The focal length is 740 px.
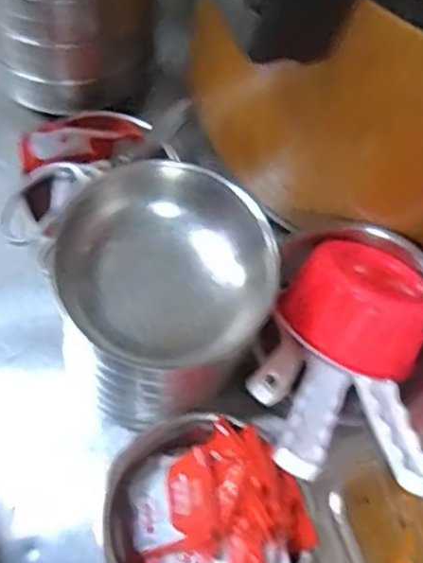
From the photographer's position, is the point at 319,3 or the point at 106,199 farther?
the point at 106,199

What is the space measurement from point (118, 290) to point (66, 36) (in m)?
0.232

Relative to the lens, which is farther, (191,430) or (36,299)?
(36,299)

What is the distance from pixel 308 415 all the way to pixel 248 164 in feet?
0.781

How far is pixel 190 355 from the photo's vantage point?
46.1cm

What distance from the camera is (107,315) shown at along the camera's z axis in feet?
1.639

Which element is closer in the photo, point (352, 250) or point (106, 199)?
point (106, 199)

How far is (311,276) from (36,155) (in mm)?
254

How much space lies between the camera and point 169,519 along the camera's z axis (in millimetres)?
550

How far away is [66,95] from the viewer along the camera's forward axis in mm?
664

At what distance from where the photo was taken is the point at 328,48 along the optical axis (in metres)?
0.457

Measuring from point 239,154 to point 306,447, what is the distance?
27.9 centimetres

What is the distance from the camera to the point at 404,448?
49.9 centimetres

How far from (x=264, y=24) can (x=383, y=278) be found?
0.235m

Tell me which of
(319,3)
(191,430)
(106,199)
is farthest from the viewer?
(191,430)

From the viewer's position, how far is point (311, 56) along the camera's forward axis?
1.489ft

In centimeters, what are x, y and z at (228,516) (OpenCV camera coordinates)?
(1.2, 16.8, 52.4)

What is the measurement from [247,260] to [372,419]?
0.155 meters

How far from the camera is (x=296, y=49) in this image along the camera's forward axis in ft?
1.460

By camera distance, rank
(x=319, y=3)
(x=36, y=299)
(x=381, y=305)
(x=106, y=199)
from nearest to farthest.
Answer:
1. (x=319, y=3)
2. (x=106, y=199)
3. (x=381, y=305)
4. (x=36, y=299)

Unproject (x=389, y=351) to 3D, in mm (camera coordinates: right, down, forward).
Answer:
(128, 52, 555)

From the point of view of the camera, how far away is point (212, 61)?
25.55 inches

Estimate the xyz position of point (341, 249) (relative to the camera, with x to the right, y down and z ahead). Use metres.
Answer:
(0.098, -0.024, 0.585)
